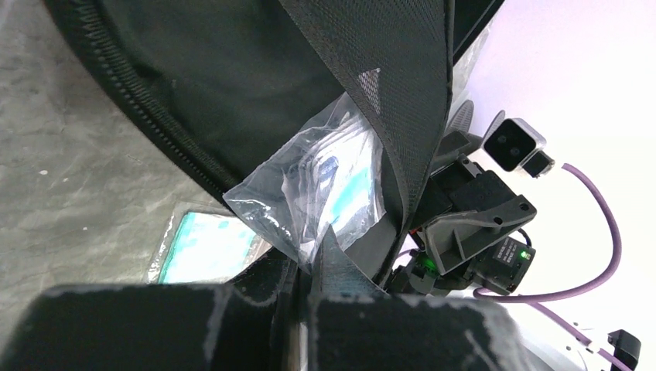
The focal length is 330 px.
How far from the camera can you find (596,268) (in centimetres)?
66.7

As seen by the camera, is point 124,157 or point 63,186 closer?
point 63,186

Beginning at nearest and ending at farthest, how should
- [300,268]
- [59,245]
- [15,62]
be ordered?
[300,268] < [15,62] < [59,245]

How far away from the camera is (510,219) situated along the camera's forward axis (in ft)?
0.92

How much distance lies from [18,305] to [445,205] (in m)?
0.32

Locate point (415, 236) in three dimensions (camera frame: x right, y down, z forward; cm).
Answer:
(8.7, 4.8, 32.9)

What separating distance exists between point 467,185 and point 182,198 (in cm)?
25.6

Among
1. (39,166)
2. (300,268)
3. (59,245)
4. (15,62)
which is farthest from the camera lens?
(59,245)

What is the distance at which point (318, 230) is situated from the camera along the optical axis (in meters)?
0.12

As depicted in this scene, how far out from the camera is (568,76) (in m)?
0.70

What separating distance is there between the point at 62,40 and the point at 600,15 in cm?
89.6

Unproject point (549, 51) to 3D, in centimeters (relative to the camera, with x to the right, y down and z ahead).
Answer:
(48.1, -29.5, 71.4)

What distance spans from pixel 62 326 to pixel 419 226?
311 mm

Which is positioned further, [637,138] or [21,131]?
[637,138]

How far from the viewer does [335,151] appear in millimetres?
143

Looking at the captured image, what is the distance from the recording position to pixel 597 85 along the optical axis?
0.67m

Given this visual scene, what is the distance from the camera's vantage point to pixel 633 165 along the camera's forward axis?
0.64 meters

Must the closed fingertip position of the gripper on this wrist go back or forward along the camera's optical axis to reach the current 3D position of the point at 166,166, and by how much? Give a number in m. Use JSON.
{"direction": "forward", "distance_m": 0.082}

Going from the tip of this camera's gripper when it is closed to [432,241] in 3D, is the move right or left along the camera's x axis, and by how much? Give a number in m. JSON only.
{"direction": "right", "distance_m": 0.086}

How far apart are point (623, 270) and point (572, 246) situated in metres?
0.09

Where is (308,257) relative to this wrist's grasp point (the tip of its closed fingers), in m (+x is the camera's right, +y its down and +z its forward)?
(0.001, 0.003, -0.052)

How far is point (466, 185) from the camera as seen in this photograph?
32.2 cm

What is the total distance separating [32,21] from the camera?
0.15m

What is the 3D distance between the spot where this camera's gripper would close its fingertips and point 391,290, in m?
0.48

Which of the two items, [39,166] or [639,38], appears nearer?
[39,166]

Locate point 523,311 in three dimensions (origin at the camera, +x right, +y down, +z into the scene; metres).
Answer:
(0.241, 0.153, 0.407)

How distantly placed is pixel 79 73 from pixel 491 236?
0.31m
